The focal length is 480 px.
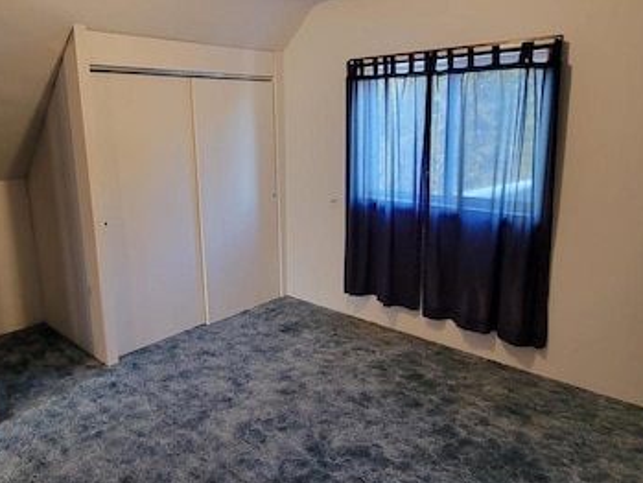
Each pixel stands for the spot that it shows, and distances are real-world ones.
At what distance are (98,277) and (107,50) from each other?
132 cm

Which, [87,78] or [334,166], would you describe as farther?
[334,166]

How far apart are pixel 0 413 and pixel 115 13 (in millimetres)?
2186

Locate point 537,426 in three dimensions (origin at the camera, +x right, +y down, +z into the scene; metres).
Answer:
(1.00, 0.86, 2.43)

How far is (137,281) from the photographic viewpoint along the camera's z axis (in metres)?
3.04

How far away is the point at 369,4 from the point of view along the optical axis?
120 inches

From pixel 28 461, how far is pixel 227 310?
67.8 inches

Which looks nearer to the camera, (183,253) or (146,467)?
(146,467)

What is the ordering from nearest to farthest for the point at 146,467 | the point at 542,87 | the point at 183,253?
the point at 146,467 < the point at 542,87 < the point at 183,253

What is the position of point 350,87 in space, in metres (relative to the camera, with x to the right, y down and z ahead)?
(0.18, -1.03, 3.17)

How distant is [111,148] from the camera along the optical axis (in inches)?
108

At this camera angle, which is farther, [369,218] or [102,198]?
[369,218]

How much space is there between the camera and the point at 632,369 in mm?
2598

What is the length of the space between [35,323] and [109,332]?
1122 mm

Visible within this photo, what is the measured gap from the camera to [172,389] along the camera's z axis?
8.70ft

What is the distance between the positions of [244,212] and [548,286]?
2060mm

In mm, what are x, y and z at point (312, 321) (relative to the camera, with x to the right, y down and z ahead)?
(-84, 577, 3584)

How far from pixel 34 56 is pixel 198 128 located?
3.46 ft

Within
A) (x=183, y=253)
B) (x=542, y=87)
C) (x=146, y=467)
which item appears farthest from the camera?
(x=183, y=253)

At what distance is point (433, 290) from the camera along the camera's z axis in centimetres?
309

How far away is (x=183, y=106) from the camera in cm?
307

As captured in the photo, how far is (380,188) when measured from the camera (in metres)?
3.22

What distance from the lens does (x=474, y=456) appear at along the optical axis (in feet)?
7.24
